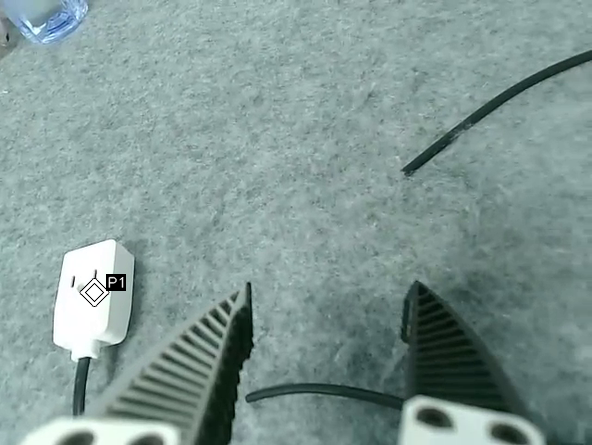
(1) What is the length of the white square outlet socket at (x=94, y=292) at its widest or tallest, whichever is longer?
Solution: About 2.0 inches.
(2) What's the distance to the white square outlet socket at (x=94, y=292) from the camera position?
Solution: 6.9 inches, roughly.
